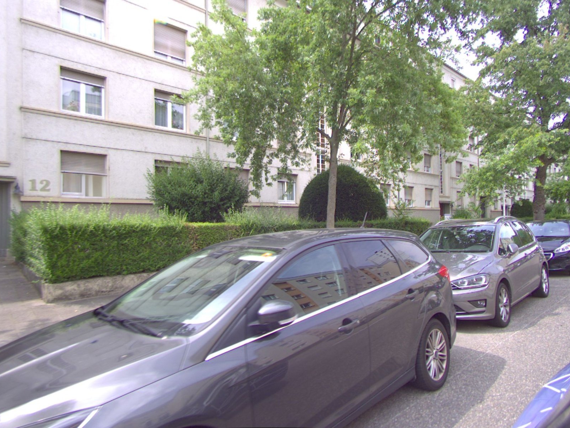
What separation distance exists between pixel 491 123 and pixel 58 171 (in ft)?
90.8

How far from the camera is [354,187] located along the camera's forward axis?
15.0m

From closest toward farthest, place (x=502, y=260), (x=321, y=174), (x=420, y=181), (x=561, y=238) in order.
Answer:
(x=502, y=260) < (x=561, y=238) < (x=321, y=174) < (x=420, y=181)

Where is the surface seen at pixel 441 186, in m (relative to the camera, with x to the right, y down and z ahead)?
(14.65, -2.55, 33.83)

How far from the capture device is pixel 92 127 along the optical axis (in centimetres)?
1341

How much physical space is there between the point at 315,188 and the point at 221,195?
5815 mm

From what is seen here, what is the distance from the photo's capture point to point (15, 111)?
11.9 metres

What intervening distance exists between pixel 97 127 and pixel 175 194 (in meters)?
5.34

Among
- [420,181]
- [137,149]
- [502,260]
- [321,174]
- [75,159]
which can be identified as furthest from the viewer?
[420,181]

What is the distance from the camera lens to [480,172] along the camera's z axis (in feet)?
67.8

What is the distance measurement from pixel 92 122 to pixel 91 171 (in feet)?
5.97

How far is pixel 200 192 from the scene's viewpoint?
35.2 ft

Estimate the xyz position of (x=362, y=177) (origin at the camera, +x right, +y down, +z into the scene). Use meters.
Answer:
(3.37, -1.52, 15.57)

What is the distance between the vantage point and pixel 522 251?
6097 millimetres

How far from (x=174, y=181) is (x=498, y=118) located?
75.8 feet

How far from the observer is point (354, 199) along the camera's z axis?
14.8 m

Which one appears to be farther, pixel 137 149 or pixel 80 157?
pixel 137 149

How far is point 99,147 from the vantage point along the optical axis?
1358 centimetres

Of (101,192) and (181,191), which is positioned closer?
(181,191)

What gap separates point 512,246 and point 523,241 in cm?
88

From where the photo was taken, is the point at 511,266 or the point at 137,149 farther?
the point at 137,149

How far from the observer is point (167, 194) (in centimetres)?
1127

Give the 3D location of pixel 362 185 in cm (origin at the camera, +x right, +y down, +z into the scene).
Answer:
(331, -118, 1522)
